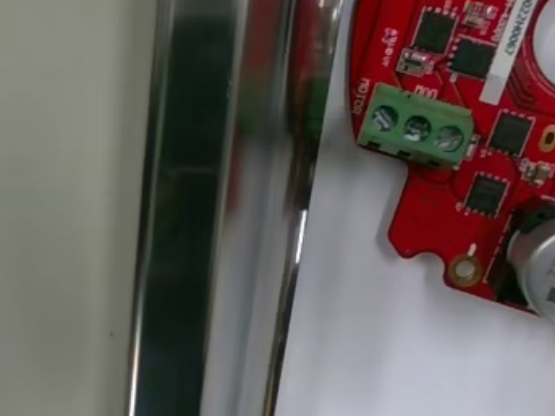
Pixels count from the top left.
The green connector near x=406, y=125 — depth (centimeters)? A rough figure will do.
Roughly 9 centimeters from the viewpoint.
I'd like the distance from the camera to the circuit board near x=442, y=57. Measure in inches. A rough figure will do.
Maybe 4 inches.
